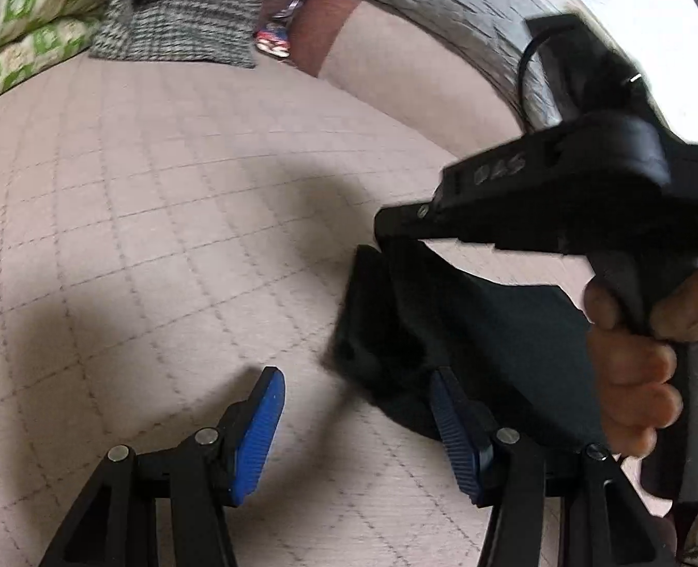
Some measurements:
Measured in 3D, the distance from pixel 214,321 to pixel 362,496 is 0.100 meters.
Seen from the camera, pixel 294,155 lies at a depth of 0.256 meters.
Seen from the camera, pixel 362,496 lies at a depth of 0.112 meters.
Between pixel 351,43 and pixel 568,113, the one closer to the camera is pixel 568,113.
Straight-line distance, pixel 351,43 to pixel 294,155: 0.368 meters.
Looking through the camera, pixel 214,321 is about 0.133 meters away.
